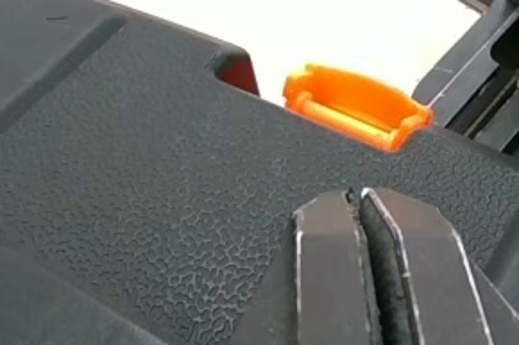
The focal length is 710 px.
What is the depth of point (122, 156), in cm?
13.1
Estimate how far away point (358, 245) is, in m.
0.074
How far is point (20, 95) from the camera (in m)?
0.138
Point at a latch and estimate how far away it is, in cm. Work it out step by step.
Pixel: (353, 100)
Edge pixels: (286, 77), (418, 130)
Size in the image = √((418 - 286)² + (130 - 77)²) = 142 px
True size ≈ 2.9 cm
Distance = focal length · true size / size in the image = 710 · 2.9 / 142 = 14.5 cm
